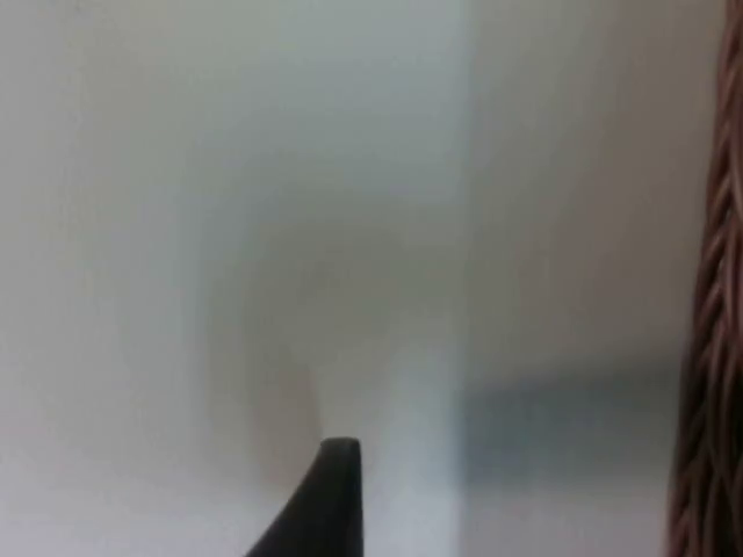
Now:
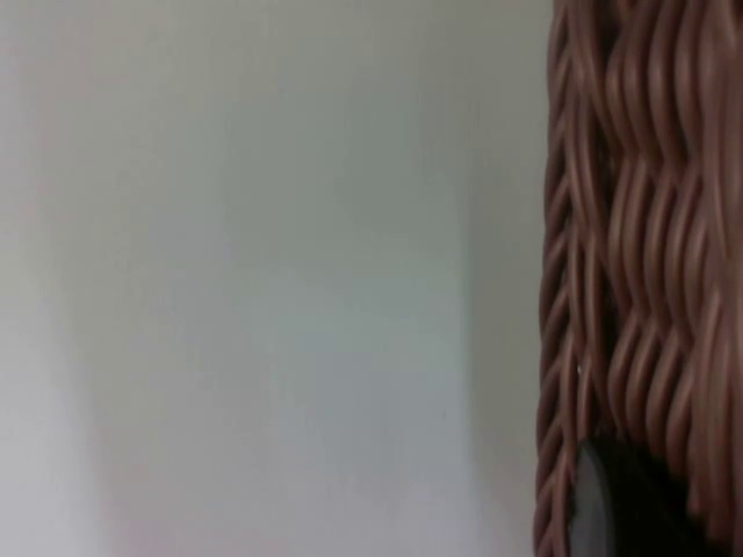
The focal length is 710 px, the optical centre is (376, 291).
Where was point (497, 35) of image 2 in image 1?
out of view
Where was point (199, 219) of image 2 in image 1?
out of view
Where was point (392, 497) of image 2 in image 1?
out of view
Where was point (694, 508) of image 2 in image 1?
on the gripper
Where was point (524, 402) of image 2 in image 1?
out of view
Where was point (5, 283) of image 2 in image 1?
out of view
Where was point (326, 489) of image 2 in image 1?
out of view
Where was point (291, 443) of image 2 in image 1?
out of view
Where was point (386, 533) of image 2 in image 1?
out of view
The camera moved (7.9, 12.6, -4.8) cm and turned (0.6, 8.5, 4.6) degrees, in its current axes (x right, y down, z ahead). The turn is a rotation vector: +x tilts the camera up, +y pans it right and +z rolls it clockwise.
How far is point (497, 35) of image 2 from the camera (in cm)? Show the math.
In image 1: out of view, so can't triangulate
Estimated depth ≈ 23.6 cm
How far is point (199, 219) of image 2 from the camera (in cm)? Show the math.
In image 1: out of view, so can't triangulate
Estimated depth ≈ 21.0 cm
